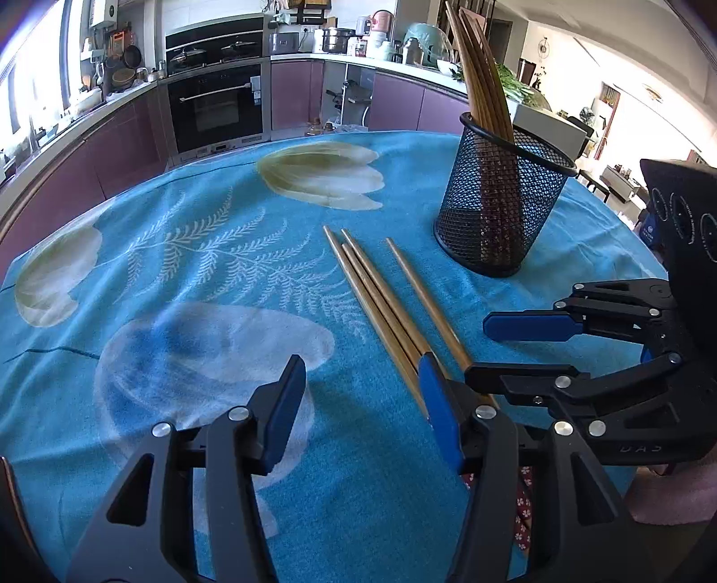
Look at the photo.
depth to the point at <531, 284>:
18.9 centimeters
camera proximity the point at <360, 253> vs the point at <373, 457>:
the point at <373, 457>
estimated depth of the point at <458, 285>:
17.8 centimeters
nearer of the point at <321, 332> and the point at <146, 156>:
the point at <321, 332>
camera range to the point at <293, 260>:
17.6 centimeters
